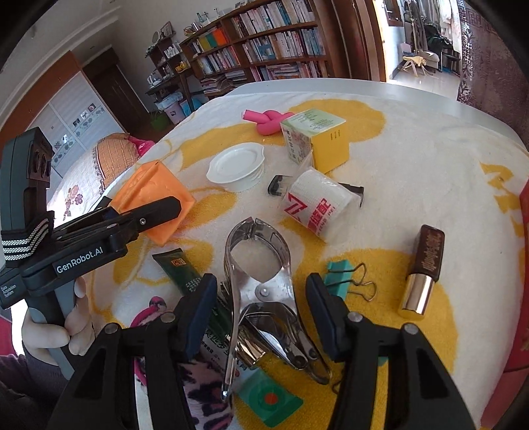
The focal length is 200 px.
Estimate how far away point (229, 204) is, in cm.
19.5
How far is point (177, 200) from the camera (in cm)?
15.5
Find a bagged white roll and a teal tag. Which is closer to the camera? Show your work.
Bagged white roll: pixel (317, 208), depth ≈ 11.7 cm
Teal tag: pixel (268, 397), depth ≈ 8.2 cm
Depths: 8.2 < 11.7
Closer to the camera: teal tag
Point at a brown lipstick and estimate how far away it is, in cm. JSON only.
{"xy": [423, 268], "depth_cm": 8.7}
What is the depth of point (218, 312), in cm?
11.4
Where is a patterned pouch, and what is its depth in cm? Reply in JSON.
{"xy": [205, 390], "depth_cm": 8.1}
